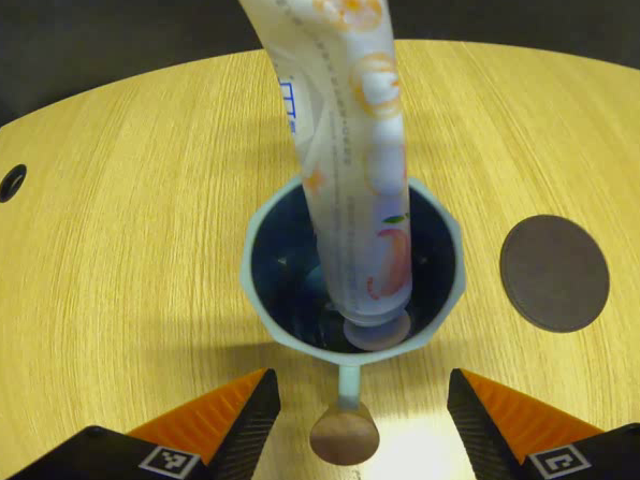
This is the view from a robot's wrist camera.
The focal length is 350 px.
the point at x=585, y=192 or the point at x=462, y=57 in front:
The point at x=585, y=192
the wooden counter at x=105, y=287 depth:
24.7 cm
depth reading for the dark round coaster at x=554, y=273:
21.9 cm
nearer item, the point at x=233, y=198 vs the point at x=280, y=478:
The point at x=280, y=478
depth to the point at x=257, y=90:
32.0 cm
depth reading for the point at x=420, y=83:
30.8 cm
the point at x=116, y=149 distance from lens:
31.0 cm
